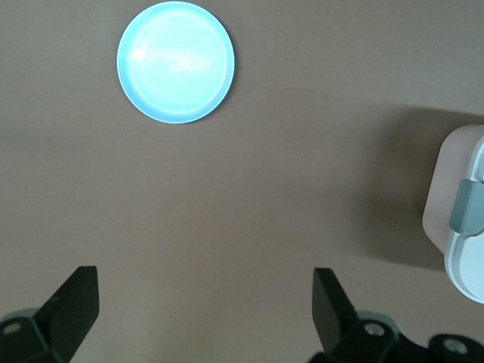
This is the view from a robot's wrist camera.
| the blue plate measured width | 0.184 meters |
